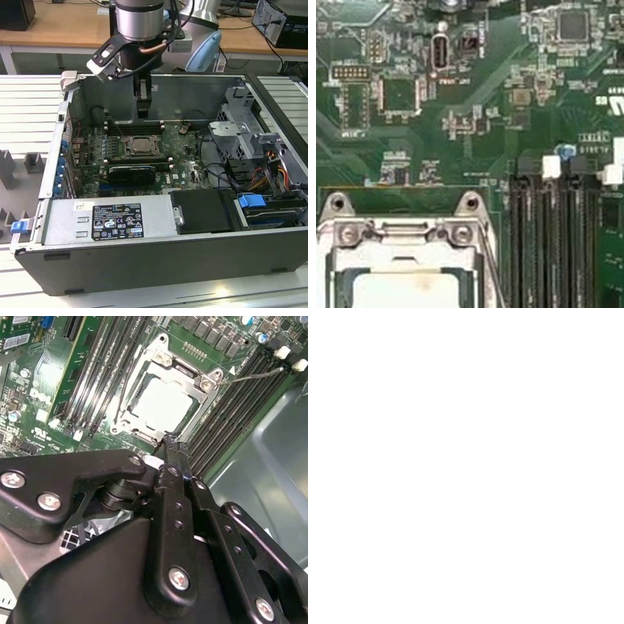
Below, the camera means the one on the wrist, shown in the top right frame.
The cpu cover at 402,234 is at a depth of 250 mm.
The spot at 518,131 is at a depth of 264 mm.
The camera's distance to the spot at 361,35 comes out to 257 mm.
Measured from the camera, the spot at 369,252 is 247 mm away.
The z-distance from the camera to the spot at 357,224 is 248 mm.
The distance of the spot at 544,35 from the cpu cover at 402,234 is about 103 mm.
